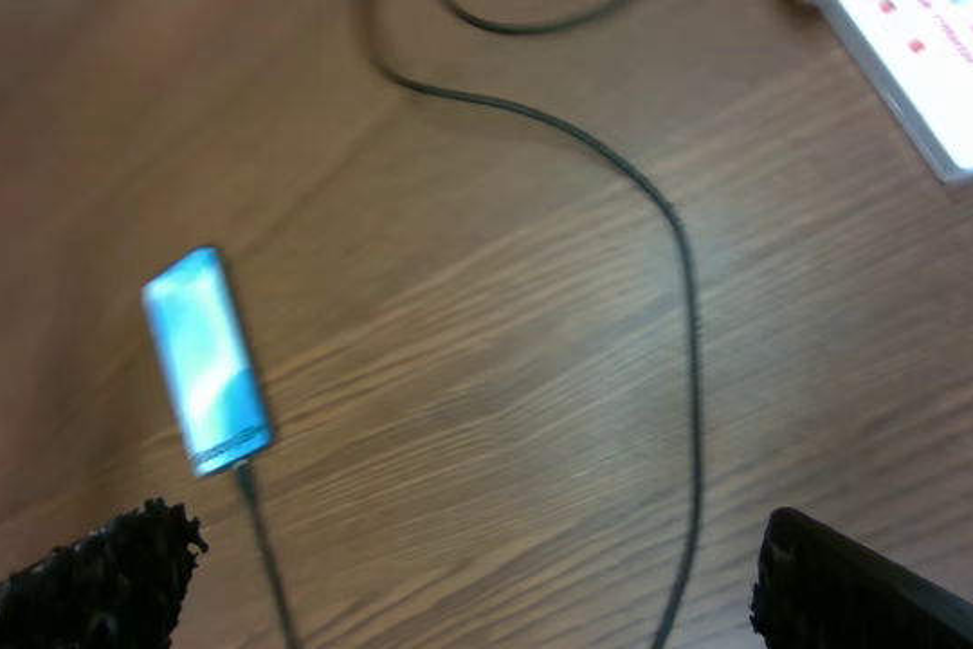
Q: To center the gripper on the phone at pixel column 215, row 390, go left or right?
A: left
Q: Can you tell how far the phone at pixel column 215, row 390 is from the camera (inches)? Number only.
A: 16.6
